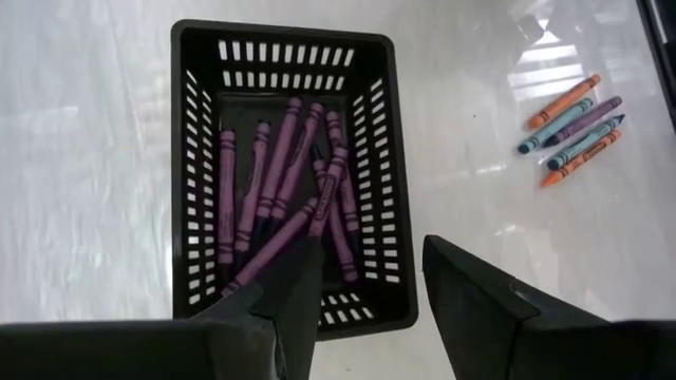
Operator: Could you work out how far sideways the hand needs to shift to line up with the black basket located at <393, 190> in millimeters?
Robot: Estimate: 18mm to the right.
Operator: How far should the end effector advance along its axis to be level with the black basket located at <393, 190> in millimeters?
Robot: Roughly 76mm.
